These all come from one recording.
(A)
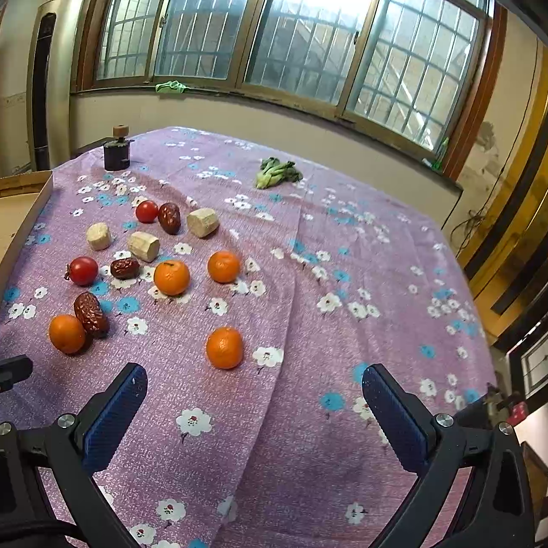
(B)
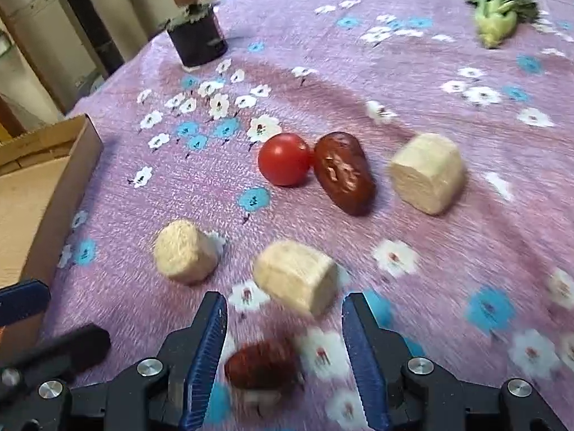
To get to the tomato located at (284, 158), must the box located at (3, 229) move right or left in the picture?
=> right
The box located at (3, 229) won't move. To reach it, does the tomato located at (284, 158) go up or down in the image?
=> down
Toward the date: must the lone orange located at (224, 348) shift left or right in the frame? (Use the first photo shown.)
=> left
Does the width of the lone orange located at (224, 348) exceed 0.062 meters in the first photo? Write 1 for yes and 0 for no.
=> 0
